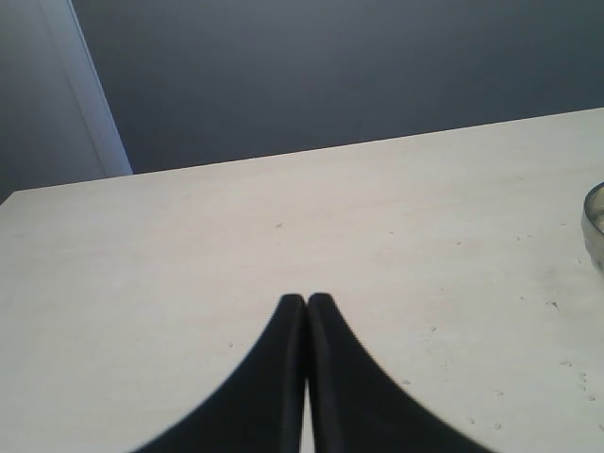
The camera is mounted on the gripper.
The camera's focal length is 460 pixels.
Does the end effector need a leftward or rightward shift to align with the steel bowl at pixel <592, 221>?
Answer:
right
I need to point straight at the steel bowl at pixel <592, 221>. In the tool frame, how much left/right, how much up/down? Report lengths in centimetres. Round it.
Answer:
right 22; down 7
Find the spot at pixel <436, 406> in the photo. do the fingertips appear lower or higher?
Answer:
higher
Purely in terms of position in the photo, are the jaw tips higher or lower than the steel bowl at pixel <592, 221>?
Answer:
lower
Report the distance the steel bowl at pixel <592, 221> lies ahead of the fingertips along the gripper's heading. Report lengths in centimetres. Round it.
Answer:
24
